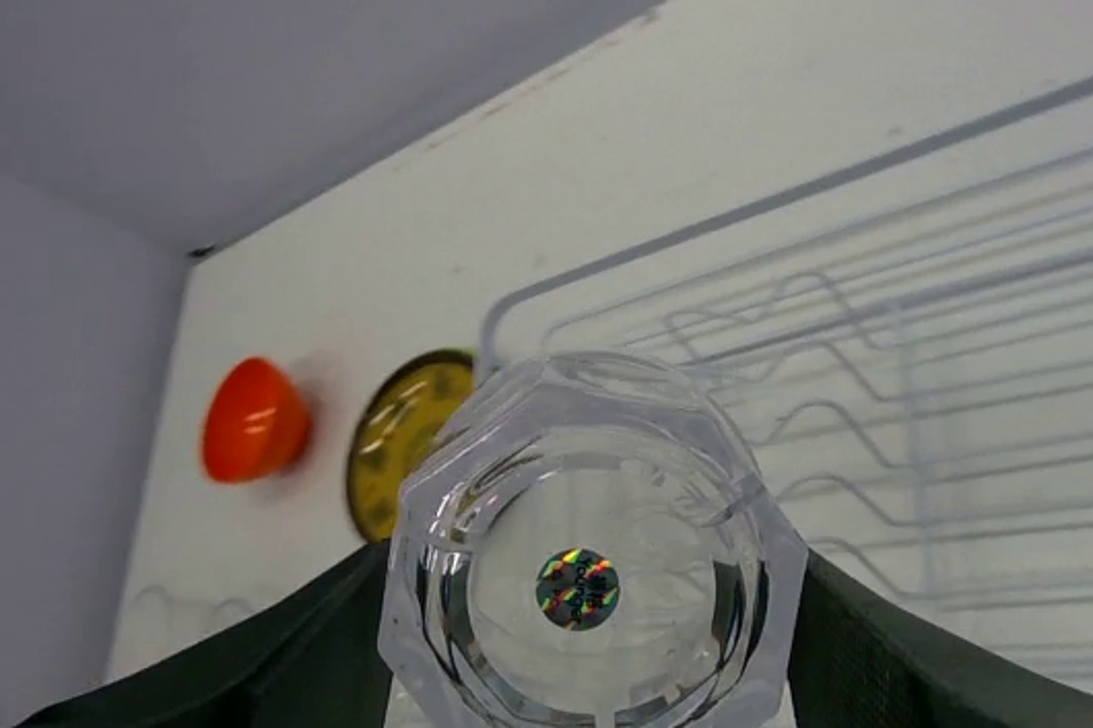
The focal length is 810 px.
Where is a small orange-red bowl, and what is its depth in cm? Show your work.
Location: (258, 421)
Opposite edges: (256, 357), (256, 479)
Span in the image = 479 − 357 = 122 px
Real span ≈ 10.7 cm
Depth = focal length × real span ÷ span in the image = 810 × 10.7 ÷ 122 = 71.0 cm
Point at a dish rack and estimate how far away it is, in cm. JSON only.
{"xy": [959, 335], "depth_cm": 39.2}
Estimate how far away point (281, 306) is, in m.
0.807
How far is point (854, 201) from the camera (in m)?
0.448
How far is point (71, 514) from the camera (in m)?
0.848
